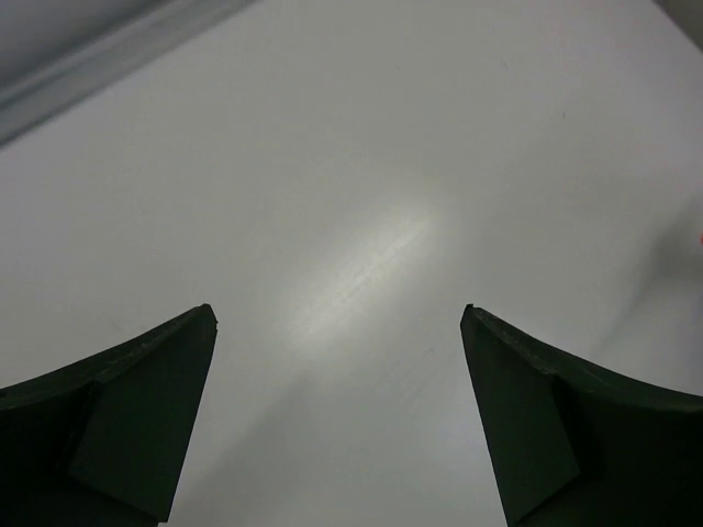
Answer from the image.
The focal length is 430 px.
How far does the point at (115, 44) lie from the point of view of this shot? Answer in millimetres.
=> 390 millimetres from the camera.
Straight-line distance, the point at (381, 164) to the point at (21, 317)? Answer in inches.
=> Somewhere around 12.8 inches.
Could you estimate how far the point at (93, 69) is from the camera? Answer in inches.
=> The camera is 14.9 inches from the point at (93, 69).
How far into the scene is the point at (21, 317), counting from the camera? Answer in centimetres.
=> Estimated at 32.2 centimetres.
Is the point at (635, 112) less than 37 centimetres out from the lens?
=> Nope.
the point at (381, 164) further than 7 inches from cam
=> Yep.
